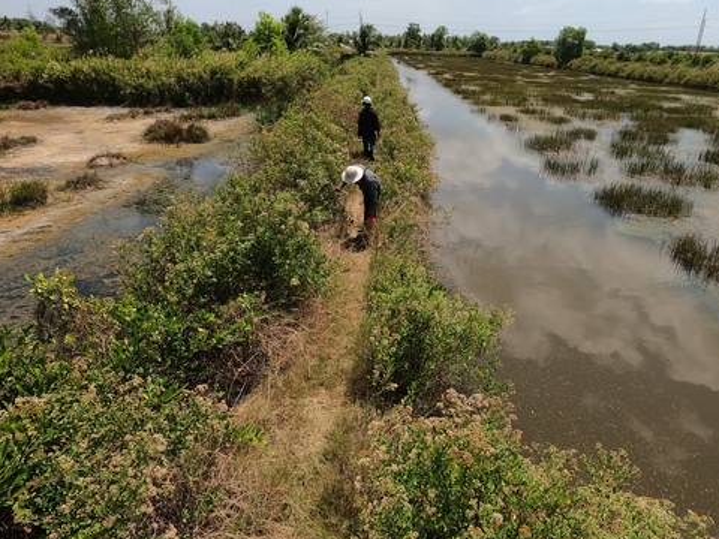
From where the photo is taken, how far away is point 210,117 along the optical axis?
22350mm

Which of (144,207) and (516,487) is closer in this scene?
(516,487)

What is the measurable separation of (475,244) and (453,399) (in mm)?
6352

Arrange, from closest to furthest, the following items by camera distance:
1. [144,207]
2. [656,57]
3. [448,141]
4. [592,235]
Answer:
[592,235], [144,207], [448,141], [656,57]

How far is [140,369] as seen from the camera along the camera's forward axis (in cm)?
410

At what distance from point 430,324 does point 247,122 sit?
19.4m

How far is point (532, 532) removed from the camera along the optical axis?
2.82 meters

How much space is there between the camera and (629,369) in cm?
596

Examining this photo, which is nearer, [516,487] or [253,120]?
[516,487]

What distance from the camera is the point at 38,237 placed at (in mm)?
9982

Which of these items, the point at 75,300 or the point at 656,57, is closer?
the point at 75,300

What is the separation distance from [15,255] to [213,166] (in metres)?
6.86

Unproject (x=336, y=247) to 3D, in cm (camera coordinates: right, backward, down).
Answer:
(-39, -866, -43)

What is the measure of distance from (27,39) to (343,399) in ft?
148

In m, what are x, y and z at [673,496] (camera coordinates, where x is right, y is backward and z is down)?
(3.08, -4.34, 2.21)

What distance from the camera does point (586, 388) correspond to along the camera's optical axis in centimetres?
568

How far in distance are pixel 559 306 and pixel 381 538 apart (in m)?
5.59

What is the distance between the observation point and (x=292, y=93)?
82.6 feet

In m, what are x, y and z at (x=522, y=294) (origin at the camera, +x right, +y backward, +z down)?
(2.86, -7.83, 0.42)

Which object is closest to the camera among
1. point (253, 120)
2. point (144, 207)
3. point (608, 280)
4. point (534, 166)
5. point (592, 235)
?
point (608, 280)

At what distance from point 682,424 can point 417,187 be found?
7.33 meters

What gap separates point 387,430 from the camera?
435cm

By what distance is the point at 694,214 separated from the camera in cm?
1066
